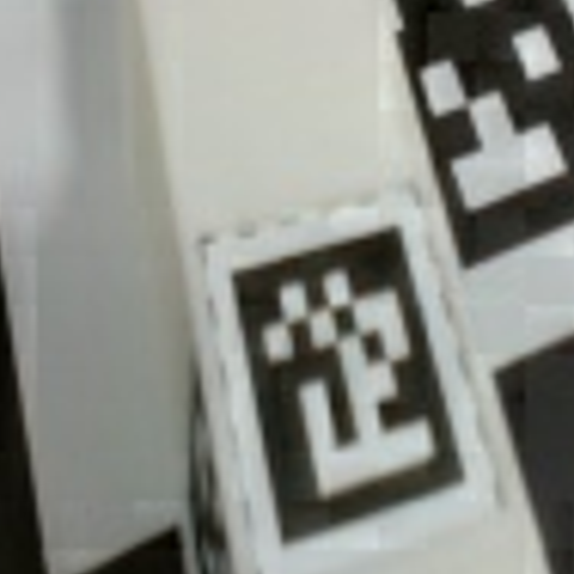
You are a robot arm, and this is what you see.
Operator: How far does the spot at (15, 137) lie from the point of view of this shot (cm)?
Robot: 14.8
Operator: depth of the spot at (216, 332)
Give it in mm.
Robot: 102
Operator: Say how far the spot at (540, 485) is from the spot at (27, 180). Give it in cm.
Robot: 7.9
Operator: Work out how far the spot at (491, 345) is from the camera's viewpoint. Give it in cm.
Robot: 14.2
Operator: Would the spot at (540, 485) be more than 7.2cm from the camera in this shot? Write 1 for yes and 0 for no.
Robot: 1
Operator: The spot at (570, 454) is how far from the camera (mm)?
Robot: 136
